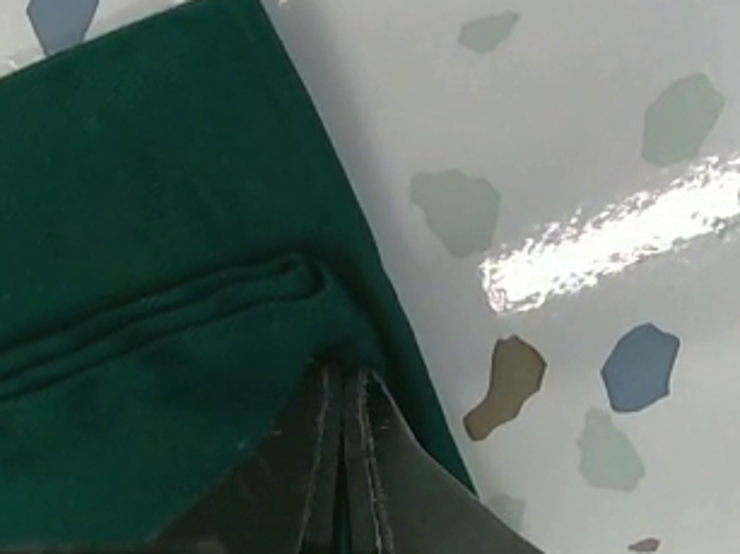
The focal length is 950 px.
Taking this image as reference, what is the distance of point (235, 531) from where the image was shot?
0.275 ft

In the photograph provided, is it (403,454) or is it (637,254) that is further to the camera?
(637,254)

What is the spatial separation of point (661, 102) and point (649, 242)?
22 mm

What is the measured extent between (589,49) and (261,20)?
0.05 m

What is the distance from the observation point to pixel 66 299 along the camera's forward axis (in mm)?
144

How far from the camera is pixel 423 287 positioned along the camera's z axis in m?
0.15

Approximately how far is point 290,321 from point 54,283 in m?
0.04

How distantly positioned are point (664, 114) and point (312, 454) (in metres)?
0.07

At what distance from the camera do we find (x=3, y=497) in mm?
156

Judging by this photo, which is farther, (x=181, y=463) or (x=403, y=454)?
(x=181, y=463)

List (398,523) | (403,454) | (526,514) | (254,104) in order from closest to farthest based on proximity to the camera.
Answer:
1. (398,523)
2. (403,454)
3. (254,104)
4. (526,514)

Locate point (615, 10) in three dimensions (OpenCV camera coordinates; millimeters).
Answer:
(35, -38, 135)

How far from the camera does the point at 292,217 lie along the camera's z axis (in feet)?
0.46

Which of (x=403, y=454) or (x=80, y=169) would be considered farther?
(x=80, y=169)

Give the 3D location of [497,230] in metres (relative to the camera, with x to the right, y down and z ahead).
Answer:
(0.019, -0.007, 0.146)

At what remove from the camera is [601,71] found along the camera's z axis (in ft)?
0.45

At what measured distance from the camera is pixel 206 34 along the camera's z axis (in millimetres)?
133

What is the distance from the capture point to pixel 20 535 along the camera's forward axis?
15.8 centimetres

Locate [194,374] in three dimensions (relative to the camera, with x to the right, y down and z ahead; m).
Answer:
(-0.028, 0.015, 0.149)

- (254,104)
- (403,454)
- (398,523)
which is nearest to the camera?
(398,523)

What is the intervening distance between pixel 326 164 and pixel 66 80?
3.9cm

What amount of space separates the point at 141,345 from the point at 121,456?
20mm

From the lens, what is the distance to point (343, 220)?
142 millimetres
